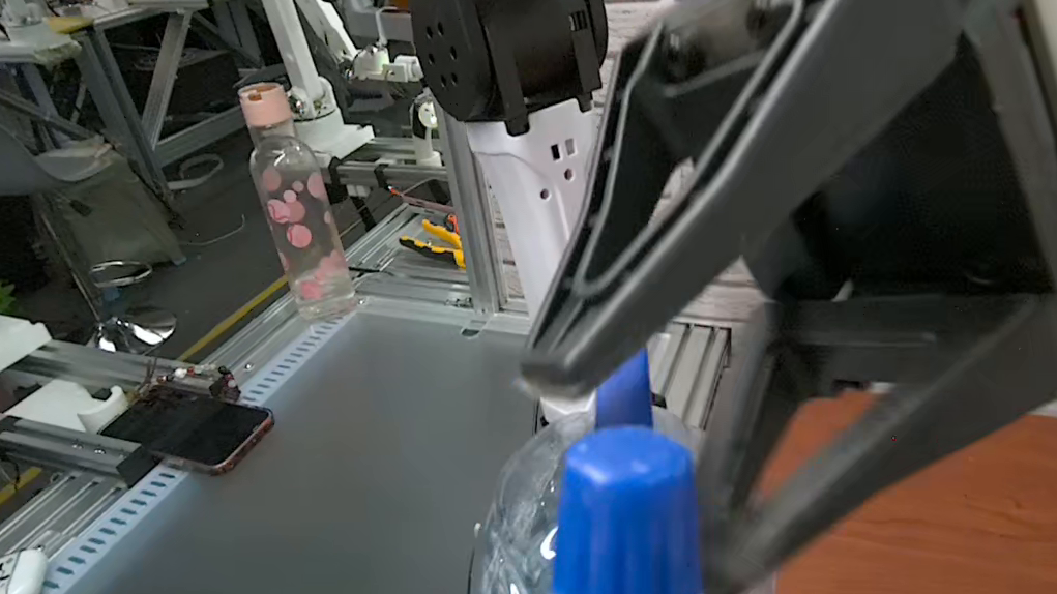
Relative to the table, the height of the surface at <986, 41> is 43 cm.
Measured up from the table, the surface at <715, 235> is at 41 cm.
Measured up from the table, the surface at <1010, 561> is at 0 cm.
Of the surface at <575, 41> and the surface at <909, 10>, the surface at <909, 10> is higher.
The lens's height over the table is 46 cm.
